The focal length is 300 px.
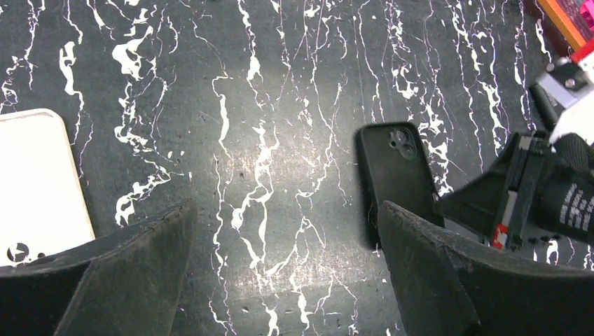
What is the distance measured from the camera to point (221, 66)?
32.1 centimetres

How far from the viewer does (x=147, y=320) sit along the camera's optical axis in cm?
9.8

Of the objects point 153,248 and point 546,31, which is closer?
point 153,248

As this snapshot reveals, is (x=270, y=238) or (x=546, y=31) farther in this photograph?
(x=546, y=31)

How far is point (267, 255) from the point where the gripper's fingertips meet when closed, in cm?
17.8

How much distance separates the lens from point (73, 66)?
28.6 cm

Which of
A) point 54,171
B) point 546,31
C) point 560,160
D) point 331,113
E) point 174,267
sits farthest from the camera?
point 546,31

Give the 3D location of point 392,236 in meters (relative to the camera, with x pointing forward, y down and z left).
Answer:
(0.130, 0.028, -0.044)

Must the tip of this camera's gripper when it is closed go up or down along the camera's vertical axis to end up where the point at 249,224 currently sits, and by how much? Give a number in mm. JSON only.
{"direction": "down", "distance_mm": 37}

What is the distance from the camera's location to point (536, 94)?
0.416 meters

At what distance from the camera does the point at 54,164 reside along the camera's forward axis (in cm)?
27.1

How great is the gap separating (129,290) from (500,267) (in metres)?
0.098

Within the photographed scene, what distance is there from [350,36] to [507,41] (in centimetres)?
24.2

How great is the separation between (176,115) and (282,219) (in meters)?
0.152

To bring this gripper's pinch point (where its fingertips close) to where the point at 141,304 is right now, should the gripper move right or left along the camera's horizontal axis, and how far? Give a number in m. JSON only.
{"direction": "left", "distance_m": 0.045}

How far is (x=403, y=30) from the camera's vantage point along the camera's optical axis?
1.250 ft

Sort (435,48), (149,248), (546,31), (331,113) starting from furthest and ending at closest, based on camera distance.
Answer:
(546,31) → (435,48) → (331,113) → (149,248)

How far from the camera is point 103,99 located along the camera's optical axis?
29.0 cm

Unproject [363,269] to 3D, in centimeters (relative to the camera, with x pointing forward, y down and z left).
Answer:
(33.5, 10.9, -8.0)

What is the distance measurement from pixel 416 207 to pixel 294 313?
0.603 ft

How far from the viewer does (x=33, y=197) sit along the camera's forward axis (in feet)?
0.872

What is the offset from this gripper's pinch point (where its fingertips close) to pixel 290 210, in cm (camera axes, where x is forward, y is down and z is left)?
(17.3, 2.4, -0.1)

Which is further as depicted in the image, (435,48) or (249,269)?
(435,48)

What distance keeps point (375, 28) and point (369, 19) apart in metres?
0.013

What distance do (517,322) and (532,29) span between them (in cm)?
53.8

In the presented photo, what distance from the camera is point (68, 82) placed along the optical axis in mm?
284

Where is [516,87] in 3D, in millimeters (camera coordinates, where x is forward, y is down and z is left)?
(416, -117, -313)
